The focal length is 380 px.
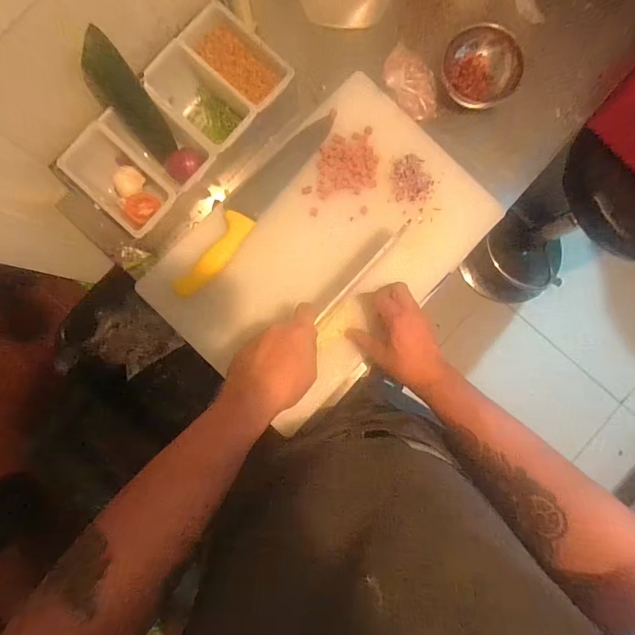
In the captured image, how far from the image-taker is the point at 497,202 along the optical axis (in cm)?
53.7

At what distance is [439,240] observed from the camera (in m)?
0.533

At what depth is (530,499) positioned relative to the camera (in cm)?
31.4

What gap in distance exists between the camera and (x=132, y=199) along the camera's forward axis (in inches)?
19.08

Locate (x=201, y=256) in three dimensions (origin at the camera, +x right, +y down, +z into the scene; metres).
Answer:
(-0.156, -0.082, 0.505)

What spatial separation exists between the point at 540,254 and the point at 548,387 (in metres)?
0.442

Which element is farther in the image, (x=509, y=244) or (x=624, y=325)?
(x=624, y=325)

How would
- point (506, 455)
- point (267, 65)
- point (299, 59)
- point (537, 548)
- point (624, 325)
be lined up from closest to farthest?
point (537, 548), point (506, 455), point (267, 65), point (299, 59), point (624, 325)

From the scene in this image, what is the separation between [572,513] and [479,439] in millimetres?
92

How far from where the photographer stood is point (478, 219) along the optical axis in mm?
533

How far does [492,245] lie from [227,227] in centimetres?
97.4

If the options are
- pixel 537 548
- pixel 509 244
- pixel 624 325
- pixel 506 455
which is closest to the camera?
pixel 537 548

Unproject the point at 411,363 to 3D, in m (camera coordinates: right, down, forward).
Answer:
(0.109, 0.053, 0.437)

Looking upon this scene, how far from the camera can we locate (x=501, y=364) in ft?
4.208

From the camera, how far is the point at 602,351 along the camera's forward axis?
1.263 metres

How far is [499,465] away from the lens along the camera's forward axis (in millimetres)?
340

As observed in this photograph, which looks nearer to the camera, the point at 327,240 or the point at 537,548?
the point at 537,548

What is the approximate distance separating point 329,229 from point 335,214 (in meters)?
0.023

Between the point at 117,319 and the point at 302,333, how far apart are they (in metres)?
0.556

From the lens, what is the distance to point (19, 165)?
0.538m

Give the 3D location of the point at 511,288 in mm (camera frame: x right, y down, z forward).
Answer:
(647, -98, 1253)

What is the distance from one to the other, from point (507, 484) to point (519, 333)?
1.075 meters

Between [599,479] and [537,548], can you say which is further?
[599,479]
